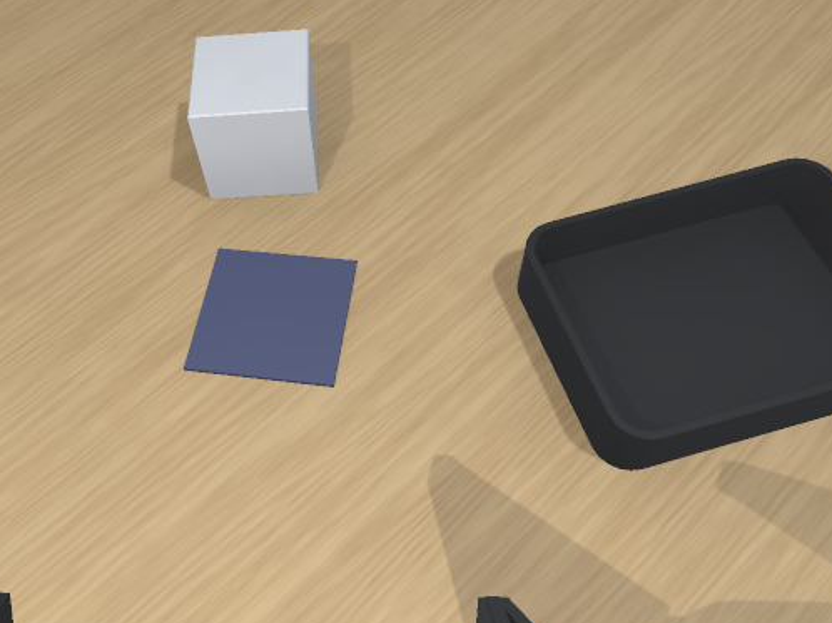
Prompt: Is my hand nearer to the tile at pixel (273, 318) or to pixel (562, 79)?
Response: The tile at pixel (273, 318)

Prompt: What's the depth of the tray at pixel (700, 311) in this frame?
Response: About 373 mm

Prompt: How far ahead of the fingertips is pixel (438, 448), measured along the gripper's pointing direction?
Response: About 220 mm

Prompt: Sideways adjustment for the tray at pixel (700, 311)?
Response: 188 mm to the right

